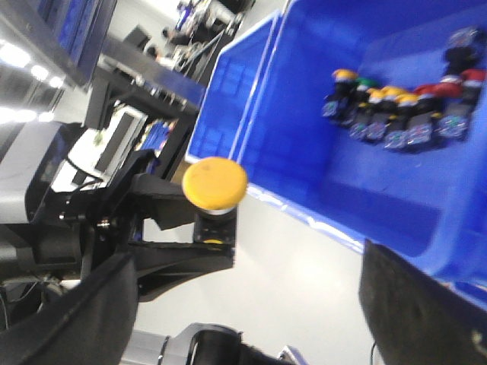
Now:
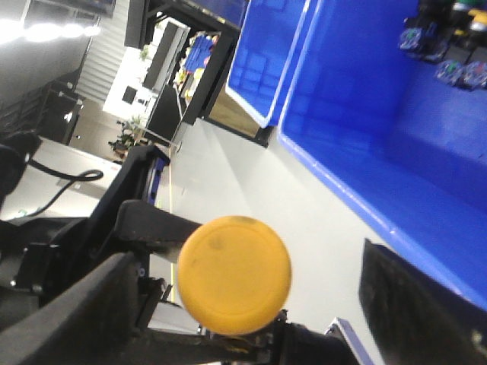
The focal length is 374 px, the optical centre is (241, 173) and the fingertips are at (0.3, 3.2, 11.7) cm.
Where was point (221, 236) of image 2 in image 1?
[208, 165]
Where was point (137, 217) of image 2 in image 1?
[145, 182]
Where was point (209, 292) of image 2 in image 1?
[203, 188]
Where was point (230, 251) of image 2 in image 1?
[214, 170]
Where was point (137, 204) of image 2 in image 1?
[142, 174]
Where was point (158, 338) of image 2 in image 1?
[162, 246]
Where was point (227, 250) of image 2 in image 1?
[212, 170]
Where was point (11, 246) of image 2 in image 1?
[54, 201]
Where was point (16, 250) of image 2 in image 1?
[58, 203]
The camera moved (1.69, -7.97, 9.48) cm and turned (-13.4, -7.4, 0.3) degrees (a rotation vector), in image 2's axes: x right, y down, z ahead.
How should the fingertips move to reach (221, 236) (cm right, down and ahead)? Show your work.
Match in image 1: (208, 165)
Lens distortion: small
With the camera's turn undone = (208, 165) rotated by (13.4, 7.4, -0.3) degrees = (256, 75)
Shift in y = 75 - 236 = -161 px
Pixels from centre = 75 - 173 = -98 px
Depth = (focal length × move down - pixels from centre × move ahead) / shift = (374 × (-7.97) - (-98) × 9.48) / (-161) = (-2980.78 - (-929.04)) / (-161) = -2051.74 / (-161) = 12.7 cm
Right of the camera = (x - centre x) × depth / focal length = (221 - 241) × 12.7 / 374 = -0.7 cm
Down from the camera = (y - centre y) × depth / focal length = (236 - 173) × 12.7 / 374 = 2.1 cm
Offset = (right, down, depth) - fingertips = (-0.7, 2.1, 12.7) - (0.3, 3.2, 11.7) = (-1.0, -1.1, 1.0) cm
Is that point where the fingertips would close? maybe
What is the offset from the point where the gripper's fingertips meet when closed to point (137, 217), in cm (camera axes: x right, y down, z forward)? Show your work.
Match in image 1: (145, 182)
Lens distortion: small
With the camera's turn undone = (145, 182) rotated by (13.4, 7.4, -0.3) degrees = (194, 94)
Shift in y = 94 - 217 = -123 px
Pixels from centre = 94 - 173 = -79 px
Depth = (focal length × move down - pixels from centre × move ahead) / shift = (374 × (-7.97) - (-79) × 9.48) / (-123) = (-2980.78 - (-748.92)) / (-123) = -2231.86 / (-123) = 18.1 cm
Right of the camera = (x - centre x) × depth / focal length = (137 - 241) × 18.1 / 374 = -5.0 cm
Down from the camera = (y - centre y) × depth / focal length = (217 - 173) × 18.1 / 374 = 2.1 cm
Offset = (right, down, depth) - fingertips = (-5.0, 2.1, 18.1) - (0.3, 3.2, 11.7) = (-5.3, -1.1, 6.4) cm
Is that point where the fingertips would close? no
